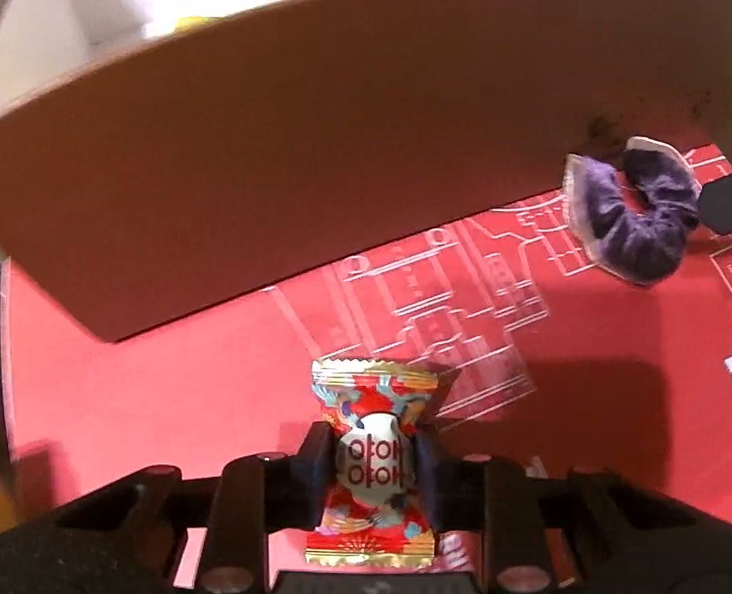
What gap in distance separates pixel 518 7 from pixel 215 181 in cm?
10.1

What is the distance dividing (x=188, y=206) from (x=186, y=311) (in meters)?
0.06

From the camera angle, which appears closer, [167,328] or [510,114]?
[510,114]

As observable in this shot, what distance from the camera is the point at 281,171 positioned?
0.15 meters

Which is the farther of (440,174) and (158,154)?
(440,174)

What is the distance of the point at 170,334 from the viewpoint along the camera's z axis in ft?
0.64

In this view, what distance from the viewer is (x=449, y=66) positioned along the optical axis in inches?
5.28

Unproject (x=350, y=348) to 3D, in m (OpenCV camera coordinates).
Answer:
(-0.006, 0.019, 0.191)

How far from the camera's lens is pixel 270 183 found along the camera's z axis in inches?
5.94

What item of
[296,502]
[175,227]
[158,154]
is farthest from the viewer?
[175,227]

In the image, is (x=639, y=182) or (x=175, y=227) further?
(x=639, y=182)

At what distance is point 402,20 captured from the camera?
11.5 cm

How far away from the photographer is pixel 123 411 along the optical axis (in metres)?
0.18

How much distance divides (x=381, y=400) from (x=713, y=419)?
0.14 meters

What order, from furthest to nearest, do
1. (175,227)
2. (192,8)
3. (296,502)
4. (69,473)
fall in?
(192,8), (69,473), (175,227), (296,502)

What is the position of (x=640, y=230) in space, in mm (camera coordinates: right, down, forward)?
(109, -27, 180)

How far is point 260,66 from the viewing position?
0.11 metres

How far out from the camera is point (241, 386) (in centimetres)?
18.6

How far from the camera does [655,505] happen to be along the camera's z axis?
7.4 centimetres

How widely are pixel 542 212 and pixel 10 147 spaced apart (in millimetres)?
206

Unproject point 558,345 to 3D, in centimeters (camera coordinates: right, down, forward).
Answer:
(7.6, 1.9, 18.9)

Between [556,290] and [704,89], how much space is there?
0.13 m

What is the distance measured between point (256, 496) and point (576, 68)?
0.530 feet
